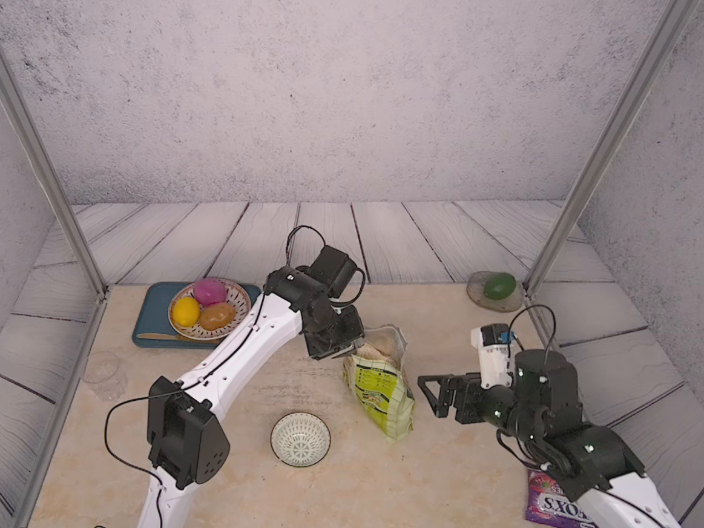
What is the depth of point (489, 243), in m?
1.176
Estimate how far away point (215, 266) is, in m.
1.230
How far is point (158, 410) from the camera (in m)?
0.547
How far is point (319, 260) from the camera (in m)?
0.699
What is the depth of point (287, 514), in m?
0.855
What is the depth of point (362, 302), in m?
1.216
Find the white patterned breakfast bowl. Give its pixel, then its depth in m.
(299, 439), 0.940 m
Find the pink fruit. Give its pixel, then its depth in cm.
(211, 290), 113.5 cm
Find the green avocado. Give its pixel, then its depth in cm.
(500, 286), 118.1 cm
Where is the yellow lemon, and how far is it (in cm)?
(186, 310), 111.2 cm
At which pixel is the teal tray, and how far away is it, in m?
(152, 316), 1.160 m
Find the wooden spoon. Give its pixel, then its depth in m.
(143, 335), 1.129 m
